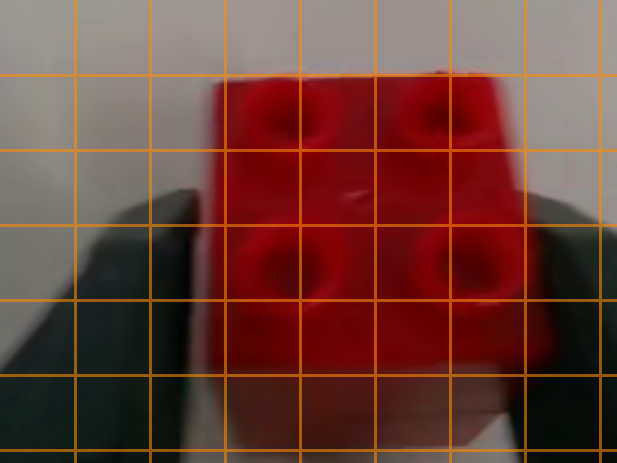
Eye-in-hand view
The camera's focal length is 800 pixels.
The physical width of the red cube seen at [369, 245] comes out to 3.2 centimetres.
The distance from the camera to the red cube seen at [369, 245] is 7.8 centimetres.
